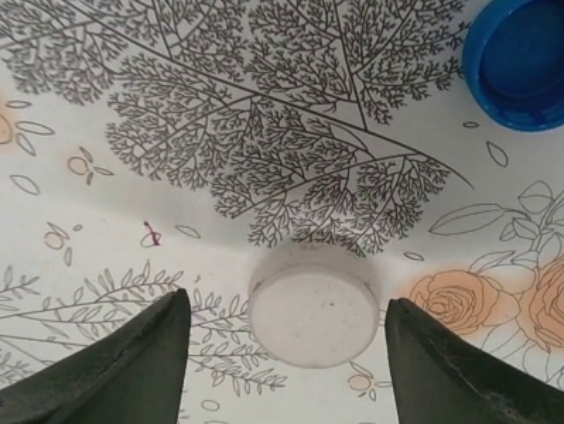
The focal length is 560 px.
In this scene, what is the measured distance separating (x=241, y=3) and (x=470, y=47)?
5.3cm

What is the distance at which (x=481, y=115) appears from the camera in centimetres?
14.0

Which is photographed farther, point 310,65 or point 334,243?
point 334,243

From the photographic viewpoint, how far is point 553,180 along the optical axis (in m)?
0.147

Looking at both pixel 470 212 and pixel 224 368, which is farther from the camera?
pixel 224 368

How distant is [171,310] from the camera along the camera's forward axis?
12.7cm

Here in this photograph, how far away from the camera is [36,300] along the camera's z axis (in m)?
0.183

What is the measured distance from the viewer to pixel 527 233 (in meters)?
0.155

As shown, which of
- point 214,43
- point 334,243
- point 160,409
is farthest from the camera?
point 334,243

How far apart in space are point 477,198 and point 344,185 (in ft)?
0.120

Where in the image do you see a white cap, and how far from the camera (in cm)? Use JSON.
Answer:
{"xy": [314, 307], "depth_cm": 16.2}

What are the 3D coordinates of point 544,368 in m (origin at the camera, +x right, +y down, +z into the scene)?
(0.087, 0.052, 0.180)

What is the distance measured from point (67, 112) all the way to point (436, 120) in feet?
0.316

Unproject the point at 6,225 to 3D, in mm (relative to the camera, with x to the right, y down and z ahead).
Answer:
(-83, 4, 169)

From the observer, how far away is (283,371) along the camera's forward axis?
0.190m

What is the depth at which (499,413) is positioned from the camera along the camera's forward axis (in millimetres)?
70

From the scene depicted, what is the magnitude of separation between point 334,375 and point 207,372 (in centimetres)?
4.4

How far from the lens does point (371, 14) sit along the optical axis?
0.427 ft
